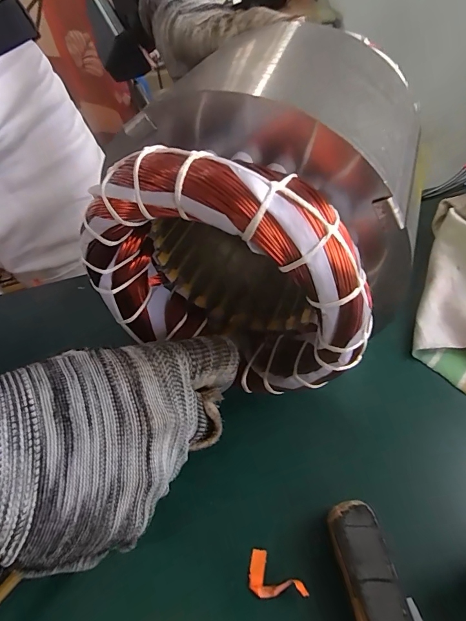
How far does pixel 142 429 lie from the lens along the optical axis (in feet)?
0.454

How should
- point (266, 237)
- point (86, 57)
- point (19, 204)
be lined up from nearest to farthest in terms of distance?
1. point (266, 237)
2. point (19, 204)
3. point (86, 57)

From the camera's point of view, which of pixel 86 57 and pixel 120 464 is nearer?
pixel 120 464

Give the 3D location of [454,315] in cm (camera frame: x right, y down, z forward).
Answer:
(14.2, 0.3, 23.8)

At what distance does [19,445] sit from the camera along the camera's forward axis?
12.7 cm

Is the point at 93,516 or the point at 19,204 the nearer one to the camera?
the point at 93,516

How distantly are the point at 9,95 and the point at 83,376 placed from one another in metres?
0.320

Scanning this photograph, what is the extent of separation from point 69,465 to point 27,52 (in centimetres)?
38.9

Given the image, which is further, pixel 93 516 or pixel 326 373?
pixel 326 373

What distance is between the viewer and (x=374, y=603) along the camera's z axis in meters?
0.145

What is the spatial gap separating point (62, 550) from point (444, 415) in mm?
198

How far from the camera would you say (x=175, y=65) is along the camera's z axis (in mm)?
250

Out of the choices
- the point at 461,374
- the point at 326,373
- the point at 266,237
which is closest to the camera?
the point at 266,237

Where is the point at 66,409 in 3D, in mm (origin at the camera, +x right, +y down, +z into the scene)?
(-60, 36, 135)

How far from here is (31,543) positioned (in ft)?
0.414

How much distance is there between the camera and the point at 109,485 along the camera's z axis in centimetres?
13.3

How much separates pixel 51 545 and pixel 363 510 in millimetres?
126

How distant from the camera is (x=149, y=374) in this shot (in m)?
0.148

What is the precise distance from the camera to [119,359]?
0.493 feet

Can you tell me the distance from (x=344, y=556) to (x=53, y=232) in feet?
1.294

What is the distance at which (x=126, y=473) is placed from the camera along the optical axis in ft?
0.443

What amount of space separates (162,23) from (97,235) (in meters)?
0.167

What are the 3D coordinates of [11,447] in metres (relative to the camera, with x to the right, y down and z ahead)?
(-0.075, 0.046, 0.126)
